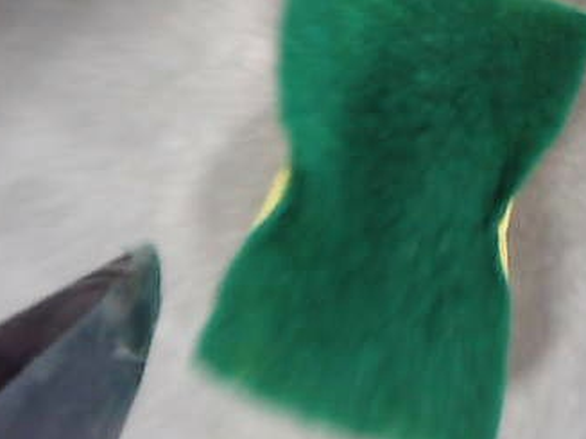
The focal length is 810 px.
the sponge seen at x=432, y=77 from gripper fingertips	4.8 centimetres
